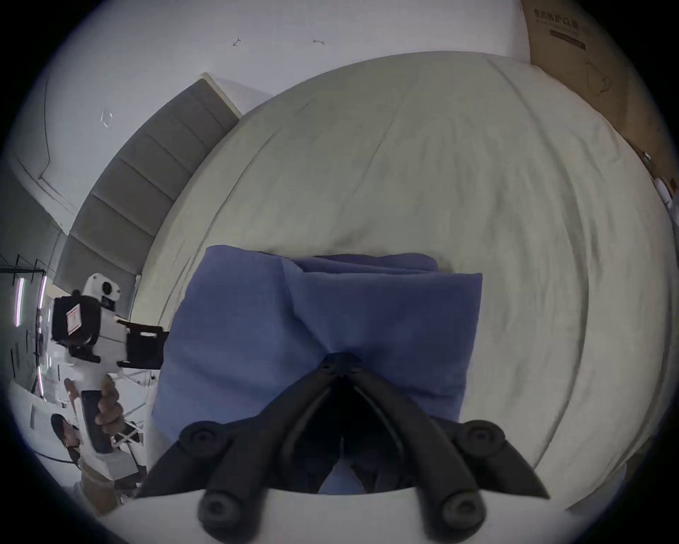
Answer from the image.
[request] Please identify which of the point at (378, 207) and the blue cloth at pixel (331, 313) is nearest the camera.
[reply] blue cloth at pixel (331, 313)
